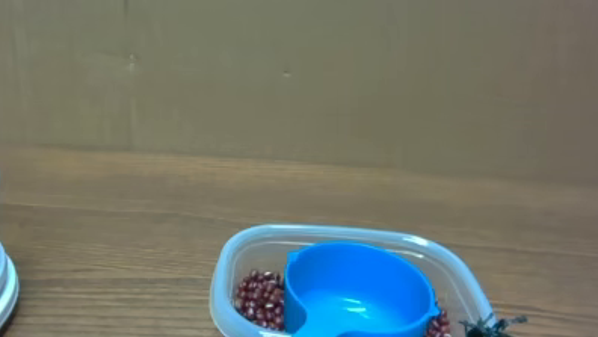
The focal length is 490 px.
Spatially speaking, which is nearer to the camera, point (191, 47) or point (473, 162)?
point (191, 47)

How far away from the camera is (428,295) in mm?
297

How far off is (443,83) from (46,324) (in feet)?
1.610

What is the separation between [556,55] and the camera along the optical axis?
597 mm

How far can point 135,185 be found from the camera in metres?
0.537

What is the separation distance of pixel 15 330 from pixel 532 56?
0.587m

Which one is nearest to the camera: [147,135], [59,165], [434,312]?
[434,312]

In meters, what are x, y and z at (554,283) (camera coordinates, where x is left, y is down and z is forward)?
(-0.213, 0.097, 0.449)

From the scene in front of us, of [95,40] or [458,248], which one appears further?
[95,40]

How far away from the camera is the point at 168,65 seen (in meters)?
0.581

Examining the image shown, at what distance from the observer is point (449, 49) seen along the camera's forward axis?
58.9 cm

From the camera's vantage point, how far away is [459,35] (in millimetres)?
583

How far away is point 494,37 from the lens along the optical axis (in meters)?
0.585

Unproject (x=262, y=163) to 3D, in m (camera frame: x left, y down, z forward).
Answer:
(0.049, -0.006, 0.621)

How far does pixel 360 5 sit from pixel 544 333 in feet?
1.207

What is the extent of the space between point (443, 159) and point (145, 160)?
37.1cm

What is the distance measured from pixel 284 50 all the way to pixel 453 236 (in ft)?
0.900

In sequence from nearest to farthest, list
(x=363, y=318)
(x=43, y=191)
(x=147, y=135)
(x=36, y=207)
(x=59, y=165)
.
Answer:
(x=363, y=318) < (x=36, y=207) < (x=43, y=191) < (x=59, y=165) < (x=147, y=135)

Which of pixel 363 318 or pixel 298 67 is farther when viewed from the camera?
pixel 298 67

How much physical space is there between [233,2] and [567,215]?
430 millimetres

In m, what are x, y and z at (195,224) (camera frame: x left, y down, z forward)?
(0.102, 0.055, 0.473)

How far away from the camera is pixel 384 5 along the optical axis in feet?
1.856

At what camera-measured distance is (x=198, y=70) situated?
1.919 feet
